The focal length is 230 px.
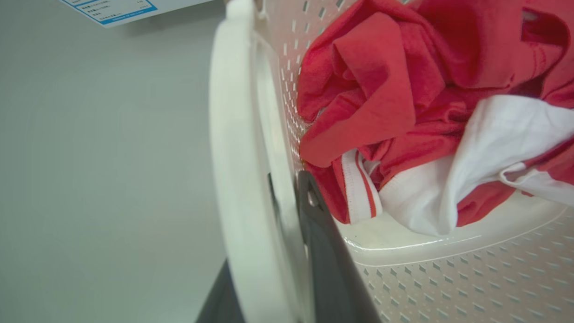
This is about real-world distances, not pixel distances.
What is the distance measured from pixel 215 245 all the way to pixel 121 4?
28.1 centimetres

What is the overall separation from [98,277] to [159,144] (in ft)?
0.681

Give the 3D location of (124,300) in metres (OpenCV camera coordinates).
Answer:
(-0.226, 0.194, 0.294)

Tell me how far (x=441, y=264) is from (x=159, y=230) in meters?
0.320

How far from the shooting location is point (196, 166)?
29.0 cm

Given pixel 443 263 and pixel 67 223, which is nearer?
pixel 443 263

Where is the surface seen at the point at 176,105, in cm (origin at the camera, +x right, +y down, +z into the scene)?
(-14.0, -7.2, 28.6)

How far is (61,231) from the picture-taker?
29.3 cm

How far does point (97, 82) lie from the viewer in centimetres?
28.4

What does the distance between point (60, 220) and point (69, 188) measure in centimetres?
4.7

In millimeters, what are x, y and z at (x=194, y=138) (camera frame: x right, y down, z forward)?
(-118, -30, 289)

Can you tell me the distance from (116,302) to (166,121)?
26.2 centimetres

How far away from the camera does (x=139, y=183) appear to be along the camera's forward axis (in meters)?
0.291

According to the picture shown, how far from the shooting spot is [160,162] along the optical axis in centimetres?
29.0

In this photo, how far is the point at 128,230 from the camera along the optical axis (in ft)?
0.958

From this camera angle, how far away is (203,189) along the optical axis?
289 mm

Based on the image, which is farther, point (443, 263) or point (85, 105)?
point (85, 105)

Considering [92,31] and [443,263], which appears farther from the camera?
[92,31]

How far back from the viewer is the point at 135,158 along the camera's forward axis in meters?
0.290

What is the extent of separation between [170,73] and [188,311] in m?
0.319

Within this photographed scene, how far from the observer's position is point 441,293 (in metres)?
0.170
